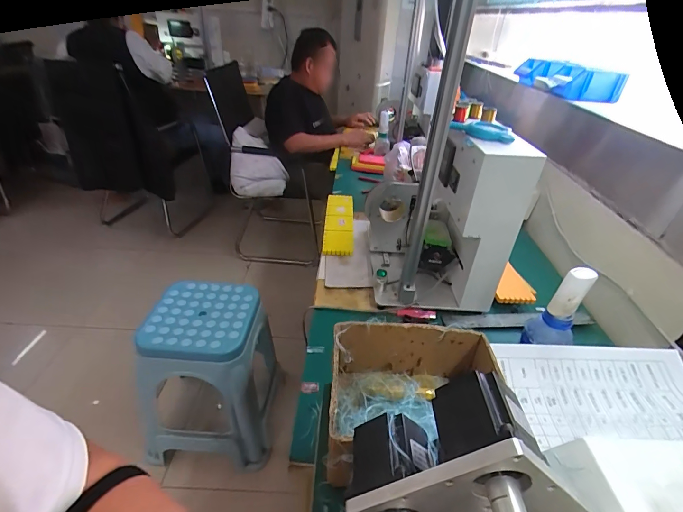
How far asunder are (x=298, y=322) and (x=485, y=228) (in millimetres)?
1016

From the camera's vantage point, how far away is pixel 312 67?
1526 millimetres

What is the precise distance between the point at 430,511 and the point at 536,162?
0.509m

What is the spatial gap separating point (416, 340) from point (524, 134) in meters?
1.412

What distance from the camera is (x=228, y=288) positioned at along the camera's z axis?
1.076m

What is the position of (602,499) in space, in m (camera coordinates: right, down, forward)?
(0.200, 0.187, 0.276)

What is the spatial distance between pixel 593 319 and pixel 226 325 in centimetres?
84.8

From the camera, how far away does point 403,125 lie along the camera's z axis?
4.926 ft

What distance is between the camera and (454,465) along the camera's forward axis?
8.95 inches

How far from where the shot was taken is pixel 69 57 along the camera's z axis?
1789 mm

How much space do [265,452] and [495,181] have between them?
0.993 metres

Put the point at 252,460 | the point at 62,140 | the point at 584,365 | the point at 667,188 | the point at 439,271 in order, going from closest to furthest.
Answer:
1. the point at 584,365
2. the point at 439,271
3. the point at 667,188
4. the point at 252,460
5. the point at 62,140

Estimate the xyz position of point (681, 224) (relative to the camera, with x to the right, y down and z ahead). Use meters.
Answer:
(0.590, -0.054, 0.624)

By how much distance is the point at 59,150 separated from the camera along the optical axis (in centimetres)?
179.4

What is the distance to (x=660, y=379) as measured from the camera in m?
0.485

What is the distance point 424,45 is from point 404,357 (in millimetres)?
1290

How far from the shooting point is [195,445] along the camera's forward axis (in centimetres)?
100.0

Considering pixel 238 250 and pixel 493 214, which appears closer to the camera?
pixel 493 214

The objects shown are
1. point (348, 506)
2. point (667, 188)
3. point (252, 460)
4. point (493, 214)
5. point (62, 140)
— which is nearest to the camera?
point (348, 506)

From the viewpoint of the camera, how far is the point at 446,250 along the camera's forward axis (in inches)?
29.38

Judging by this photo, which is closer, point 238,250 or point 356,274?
point 356,274

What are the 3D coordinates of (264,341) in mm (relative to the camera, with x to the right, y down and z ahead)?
(-271, 301, 1272)

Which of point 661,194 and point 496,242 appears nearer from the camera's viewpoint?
point 496,242
